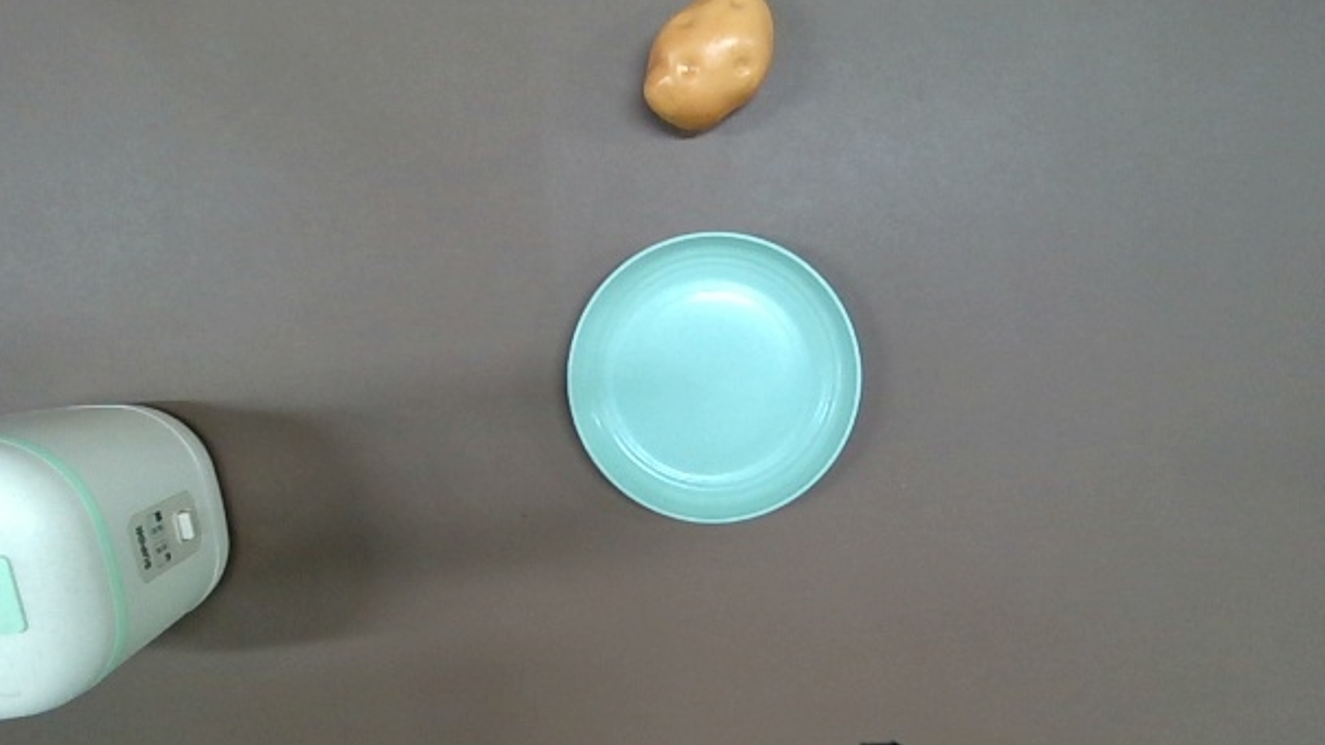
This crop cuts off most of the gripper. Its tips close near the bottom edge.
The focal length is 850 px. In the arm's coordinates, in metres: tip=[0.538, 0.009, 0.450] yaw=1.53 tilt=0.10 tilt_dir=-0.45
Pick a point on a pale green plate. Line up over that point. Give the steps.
Pale green plate: pixel (710, 373)
Spot straight below the gripper: (685, 381)
Gap right in the picture ~ 0.018 m
Gap up in the picture ~ 0.005 m
Picture right, in the arm's axes = (cos(yaw), sin(yaw)) = (cos(1.53), sin(1.53)) = (0.041, 0.999)
Picture up, in the arm's axes = (-sin(yaw), cos(yaw)) = (-0.999, 0.041)
Move = gap right * picture right + gap up * picture up = 0.018 * (0.041, 0.999) + 0.005 * (-0.999, 0.041) = (-0.004, 0.018) m
Target = tip + move = (0.538, 0.009) + (-0.004, 0.018) = (0.534, 0.027) m
Distance to move = sqrt((-0.004)**2 + 0.018**2) = 0.018 m
Lined up before the move (within 0.02 m)? 0.018 < 0.02, so yes
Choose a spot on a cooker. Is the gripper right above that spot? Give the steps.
Cooker: pixel (71, 555)
Spot straight below the gripper: (685, 381)
Gap right in the picture ~ -0.332 m
Gap up in the picture ~ -0.066 m
Picture right, in the arm's axes = (cos(yaw), sin(yaw)) = (cos(1.53), sin(1.53)) = (0.041, 0.999)
Picture up, in the arm's axes = (-sin(yaw), cos(yaw)) = (-0.999, 0.041)
Move = gap right * picture right + gap up * picture up = -0.332 * (0.041, 0.999) + (-0.066) * (-0.999, 0.041) = (0.052, -0.334) m
Target = tip + move = (0.538, 0.009) + (0.052, -0.334) = (0.590, -0.325) m
Distance to move = sqrt(0.052**2 + (-0.334)**2) = 0.338 m
Lined up (within 0.02 m)? 0.338 >= 0.02, so no
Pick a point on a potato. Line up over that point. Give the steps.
Potato: pixel (710, 58)
Spot straight below the gripper: (685, 381)
Gap right in the picture ~ 0.020 m
Gap up in the picture ~ 0.200 m
Picture right, in the arm's axes = (cos(yaw), sin(yaw)) = (cos(1.53), sin(1.53)) = (0.041, 0.999)
Picture up, in the arm's axes = (-sin(yaw), cos(yaw)) = (-0.999, 0.041)
Move = gap right * picture right + gap up * picture up = 0.020 * (0.041, 0.999) + 0.200 * (-0.999, 0.041) = (-0.199, 0.028) m
Target = tip + move = (0.538, 0.009) + (-0.199, 0.028) = (0.339, 0.037) m
Distance to move = sqrt((-0.199)**2 + 0.028**2) = 0.201 m
Lined up before the move (within 0.02 m)? 0.201 >= 0.02, so no
